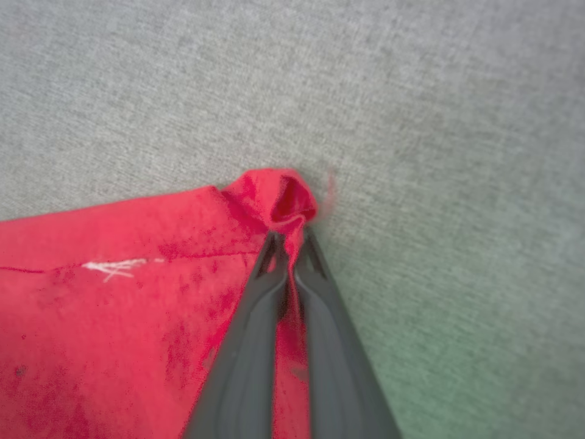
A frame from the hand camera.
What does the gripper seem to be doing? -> It seems to be gripping a piece of cloth near its corner, perhaps to move or fold it.
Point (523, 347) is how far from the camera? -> 8.7 cm
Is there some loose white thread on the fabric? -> Yes, there is.
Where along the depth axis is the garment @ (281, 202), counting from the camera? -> 9.0 cm
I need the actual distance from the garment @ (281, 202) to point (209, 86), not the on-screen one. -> 4.7 cm
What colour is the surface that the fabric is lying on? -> The surface is grey.
